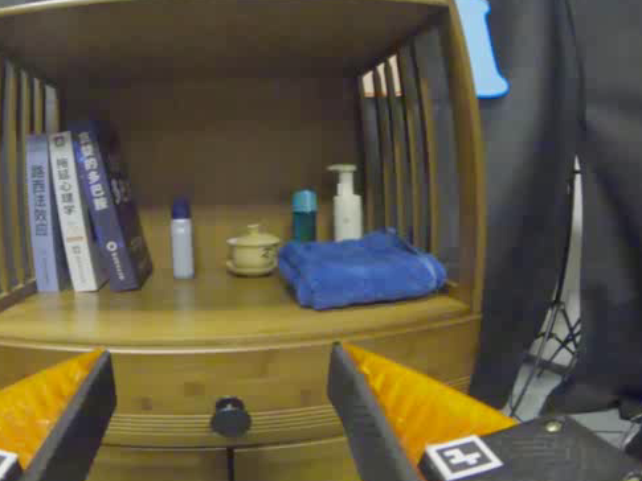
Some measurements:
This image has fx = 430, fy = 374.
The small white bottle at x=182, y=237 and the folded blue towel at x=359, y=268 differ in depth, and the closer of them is the folded blue towel.
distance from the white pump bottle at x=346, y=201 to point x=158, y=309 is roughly 35 centimetres
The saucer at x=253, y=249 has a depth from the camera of 63 centimetres.
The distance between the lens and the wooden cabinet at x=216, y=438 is 39 centimetres.
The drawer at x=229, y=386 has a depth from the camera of 39 centimetres.
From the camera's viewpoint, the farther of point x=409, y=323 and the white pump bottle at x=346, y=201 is the white pump bottle at x=346, y=201.
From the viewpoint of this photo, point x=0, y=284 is 42 centimetres away.
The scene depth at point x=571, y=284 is 117 centimetres.
